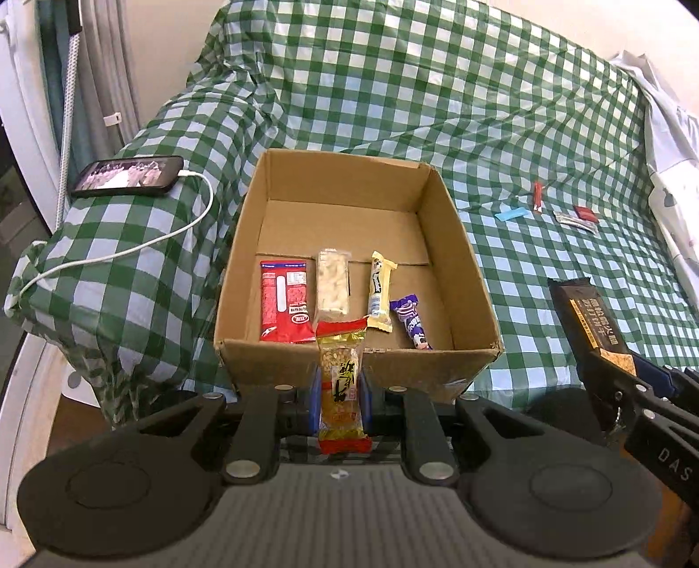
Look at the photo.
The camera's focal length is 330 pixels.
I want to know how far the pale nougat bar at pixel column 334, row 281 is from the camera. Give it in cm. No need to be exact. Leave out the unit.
41

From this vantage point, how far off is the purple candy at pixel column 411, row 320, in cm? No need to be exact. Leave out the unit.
39

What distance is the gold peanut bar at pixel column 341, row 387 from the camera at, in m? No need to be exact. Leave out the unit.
0.14

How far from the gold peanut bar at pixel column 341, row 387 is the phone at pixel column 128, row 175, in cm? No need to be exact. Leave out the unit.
38

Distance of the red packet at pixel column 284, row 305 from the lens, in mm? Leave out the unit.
392

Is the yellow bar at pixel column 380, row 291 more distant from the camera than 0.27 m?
yes

